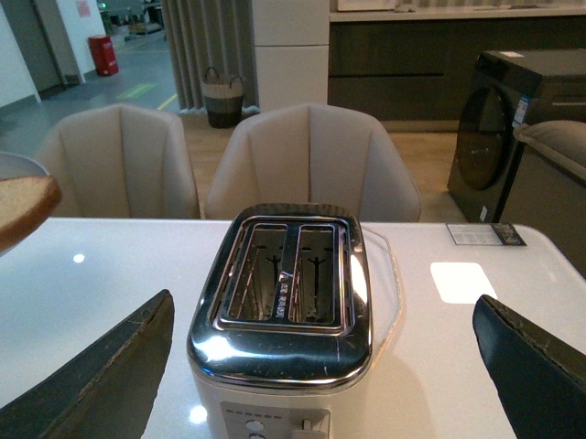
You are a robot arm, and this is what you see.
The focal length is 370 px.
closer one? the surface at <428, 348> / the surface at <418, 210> the surface at <428, 348>
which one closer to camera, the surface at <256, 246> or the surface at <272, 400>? the surface at <272, 400>
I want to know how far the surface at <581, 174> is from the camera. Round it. 120cm
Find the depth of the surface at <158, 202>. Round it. 95cm
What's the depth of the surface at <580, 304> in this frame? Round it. 57cm
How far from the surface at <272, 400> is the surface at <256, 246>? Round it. 19cm
